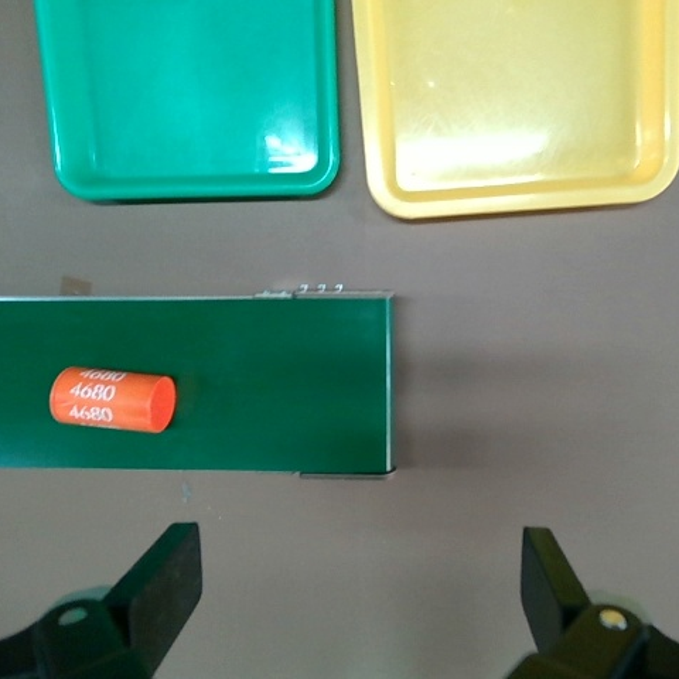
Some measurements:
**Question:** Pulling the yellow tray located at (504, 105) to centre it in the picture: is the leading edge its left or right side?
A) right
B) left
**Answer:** B) left

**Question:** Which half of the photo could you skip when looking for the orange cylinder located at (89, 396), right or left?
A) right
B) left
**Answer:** A) right

